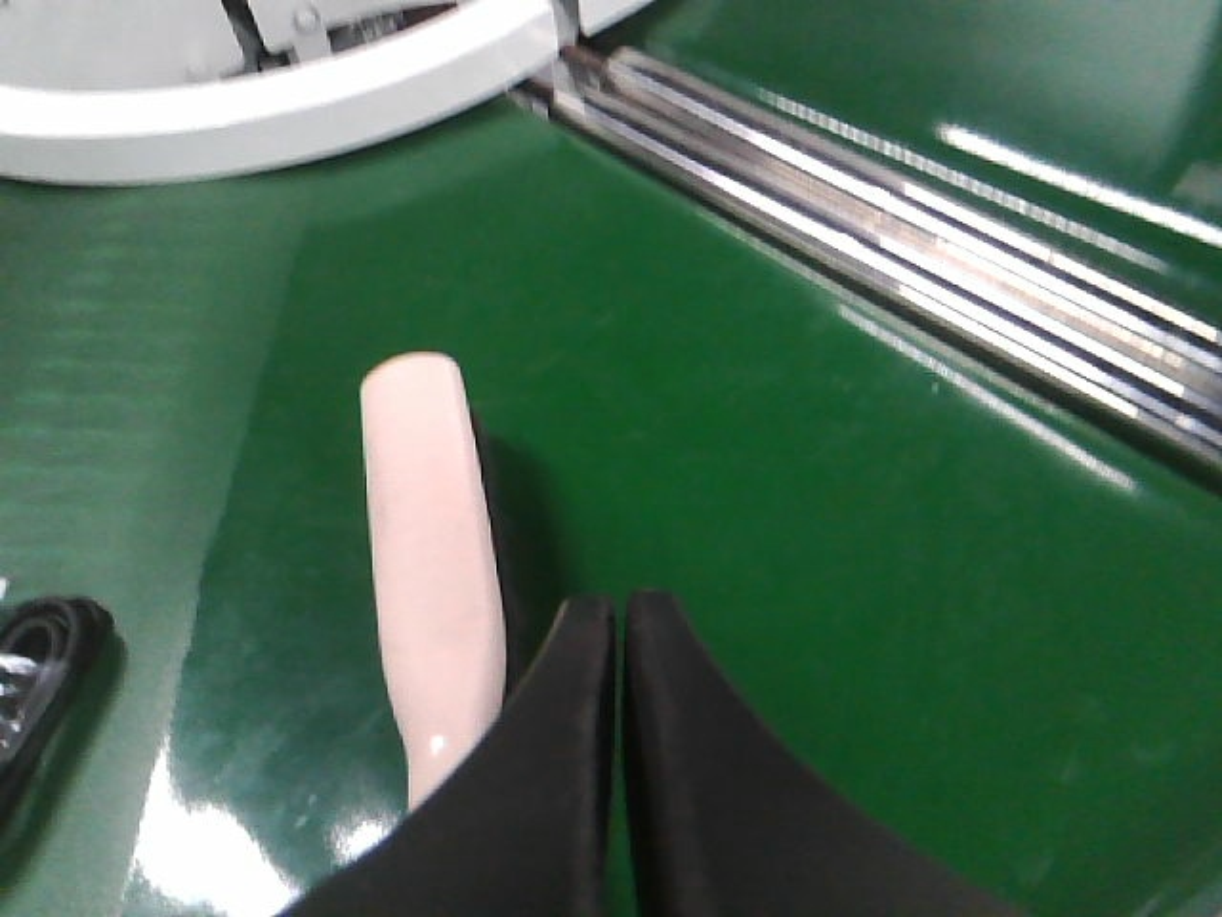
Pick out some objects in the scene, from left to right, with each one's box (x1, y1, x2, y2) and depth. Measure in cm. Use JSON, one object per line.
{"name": "black plastic part", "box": [0, 598, 113, 818], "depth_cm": 33.1}
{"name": "white plastic ring", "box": [0, 0, 559, 183], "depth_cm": 52.4}
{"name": "pale pink bar", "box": [361, 353, 506, 808], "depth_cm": 28.4}

